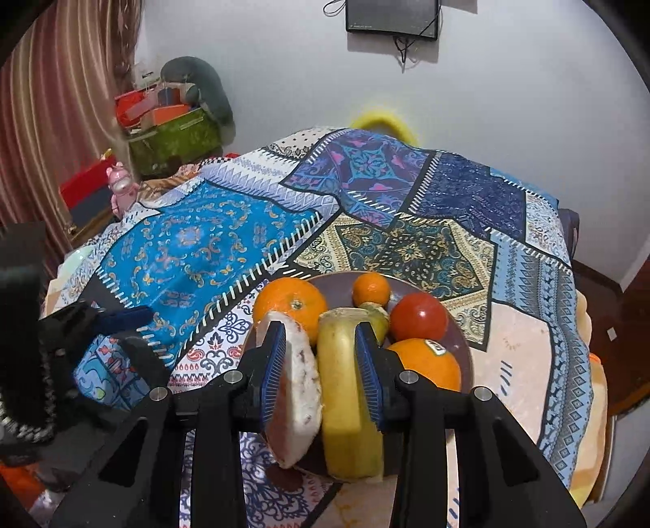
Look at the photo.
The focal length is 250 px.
Question: Give me the depth of the banana at column 341, row 385. Use m.
Answer: 0.13

Question: how far away is the peeled pinkish citrus segment at column 294, row 390 from the camera in this shot
Use m.
Answer: 0.12

Question: Which is the more faraway one, the small orange at column 371, row 288 or the large orange at column 293, row 303?
Answer: small orange

Question: Could you estimate how far pixel column 137, row 195 is from the camera (m)?
Answer: 0.70

Question: Looking at this photo, is pixel column 325, row 107 or the pink toy at column 121, row 187 farther from where the picture was taken?
Answer: pixel column 325, row 107

Question: Which of these two is further from the camera: the stickered orange at column 427, row 361, the red tomato at column 418, row 317?
Answer: red tomato

